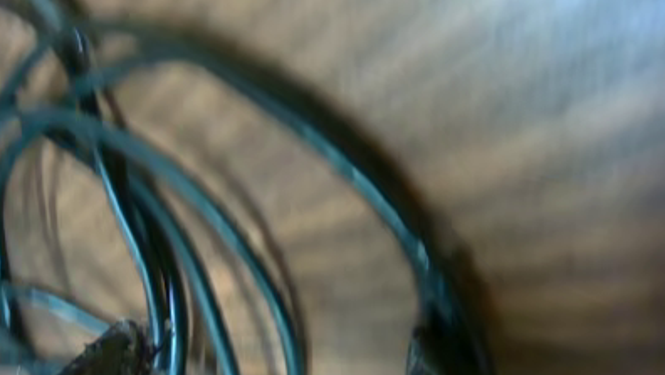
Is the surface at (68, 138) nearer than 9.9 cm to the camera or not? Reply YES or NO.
NO

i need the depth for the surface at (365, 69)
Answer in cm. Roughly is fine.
9 cm

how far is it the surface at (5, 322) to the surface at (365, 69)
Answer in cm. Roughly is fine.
23 cm

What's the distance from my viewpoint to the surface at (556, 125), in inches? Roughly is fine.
3 in

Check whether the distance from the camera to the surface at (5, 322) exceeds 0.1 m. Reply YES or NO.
YES

